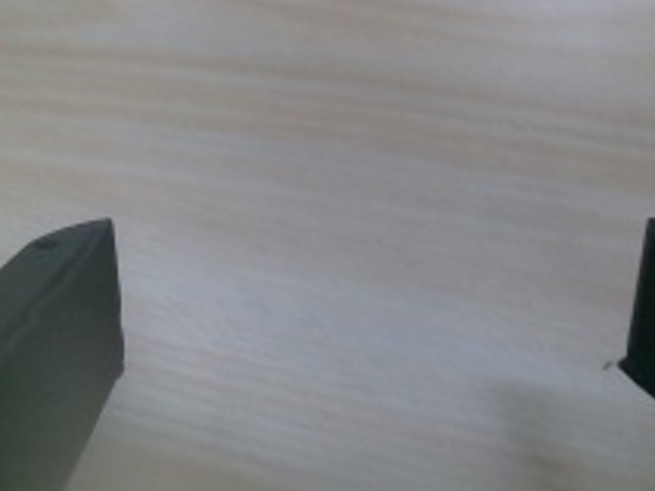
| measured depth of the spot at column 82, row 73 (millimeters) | 177 |
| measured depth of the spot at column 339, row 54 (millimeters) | 177 |
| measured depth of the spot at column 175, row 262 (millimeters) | 153 |
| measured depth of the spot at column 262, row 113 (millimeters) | 170 |
